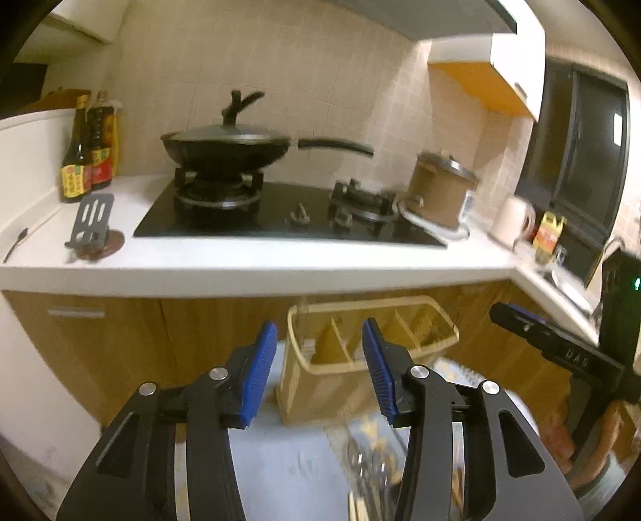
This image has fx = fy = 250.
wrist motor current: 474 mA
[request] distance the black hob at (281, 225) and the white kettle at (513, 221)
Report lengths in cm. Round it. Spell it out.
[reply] One hundred one centimetres.
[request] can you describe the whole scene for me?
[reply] it's a kitchen with a white counter, a black gas stove and a covered wok on one burner. there are bottles and a slotted turner on the left, and a pot and a kettle on the right. in front, a gripper with blue tips is near a tan divided container, with some cutlery below it.
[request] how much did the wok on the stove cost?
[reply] can't tell from the photo
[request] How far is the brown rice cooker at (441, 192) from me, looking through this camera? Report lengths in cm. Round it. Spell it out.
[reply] Seventy-five centimetres.
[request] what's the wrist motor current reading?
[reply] 474 mA
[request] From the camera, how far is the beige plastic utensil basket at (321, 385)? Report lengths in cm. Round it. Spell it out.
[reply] Nineteen centimetres.
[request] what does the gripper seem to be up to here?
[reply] it looks like it's handling a divided utensil holder in front of a kitchen counter, maybe to sort the cutlery.
